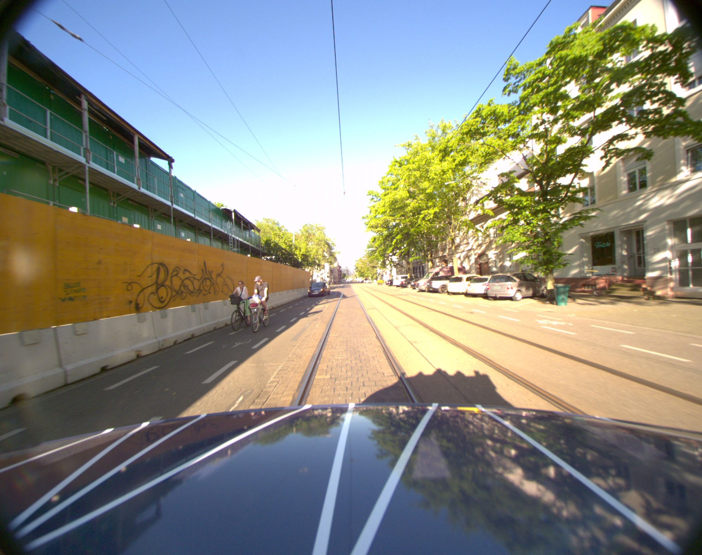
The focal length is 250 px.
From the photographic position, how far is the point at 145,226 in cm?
1321

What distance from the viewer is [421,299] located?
61.3 ft

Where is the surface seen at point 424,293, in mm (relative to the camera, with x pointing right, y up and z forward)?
(7643, -1353, 25999)

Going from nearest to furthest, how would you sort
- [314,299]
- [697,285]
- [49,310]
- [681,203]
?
[49,310] → [681,203] → [697,285] → [314,299]

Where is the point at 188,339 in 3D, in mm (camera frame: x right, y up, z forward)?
(-4884, -1744, 7327)

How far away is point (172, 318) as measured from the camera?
6896 millimetres

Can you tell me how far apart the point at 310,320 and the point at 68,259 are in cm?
735

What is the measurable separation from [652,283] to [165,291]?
19.7 metres

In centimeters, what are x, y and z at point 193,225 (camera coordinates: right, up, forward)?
(-1128, 392, 1754)

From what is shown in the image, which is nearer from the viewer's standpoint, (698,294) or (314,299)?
(698,294)

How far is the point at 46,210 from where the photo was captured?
8.50 m

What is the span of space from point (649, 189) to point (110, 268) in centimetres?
2034

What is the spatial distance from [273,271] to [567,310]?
15540 mm

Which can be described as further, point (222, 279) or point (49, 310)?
point (222, 279)

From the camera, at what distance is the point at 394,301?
57.7ft

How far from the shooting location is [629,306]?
34.4 feet

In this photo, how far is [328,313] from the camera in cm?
1245

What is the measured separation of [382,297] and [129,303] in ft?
58.4

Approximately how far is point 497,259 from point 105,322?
26888 mm

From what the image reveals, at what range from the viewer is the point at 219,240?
2252 cm

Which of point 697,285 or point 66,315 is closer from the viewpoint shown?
point 66,315

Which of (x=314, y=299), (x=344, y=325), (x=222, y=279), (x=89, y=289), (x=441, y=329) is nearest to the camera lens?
(x=89, y=289)

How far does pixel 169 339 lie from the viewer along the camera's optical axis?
6660mm
